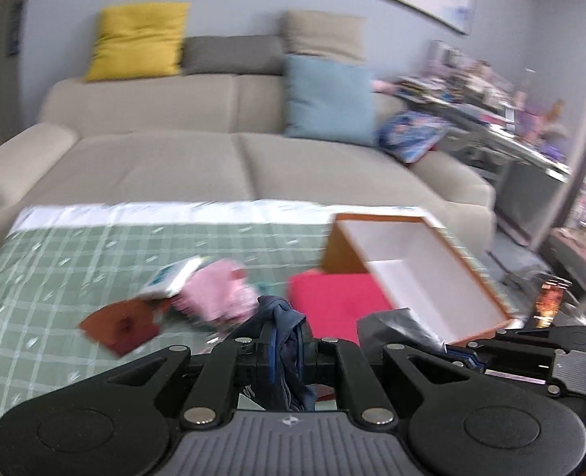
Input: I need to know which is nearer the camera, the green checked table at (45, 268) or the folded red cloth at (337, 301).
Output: the folded red cloth
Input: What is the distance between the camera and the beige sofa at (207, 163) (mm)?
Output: 882 mm
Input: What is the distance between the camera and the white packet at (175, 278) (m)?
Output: 0.38 m
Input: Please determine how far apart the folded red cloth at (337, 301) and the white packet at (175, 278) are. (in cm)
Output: 21 cm
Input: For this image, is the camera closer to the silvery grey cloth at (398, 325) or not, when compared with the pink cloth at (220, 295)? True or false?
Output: true
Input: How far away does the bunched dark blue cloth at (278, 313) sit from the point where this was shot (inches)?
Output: 5 in
